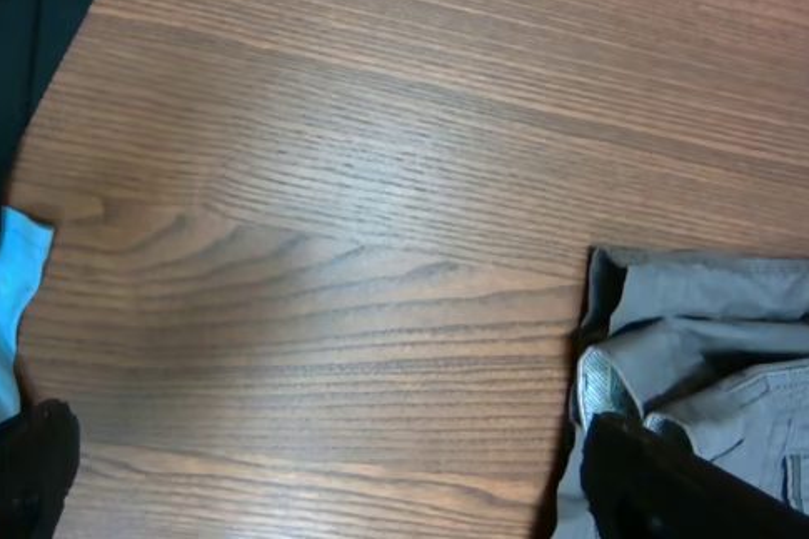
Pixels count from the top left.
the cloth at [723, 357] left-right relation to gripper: right
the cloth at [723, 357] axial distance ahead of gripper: 18 centimetres
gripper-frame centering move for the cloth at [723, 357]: right: 22 centimetres and down: 12 centimetres
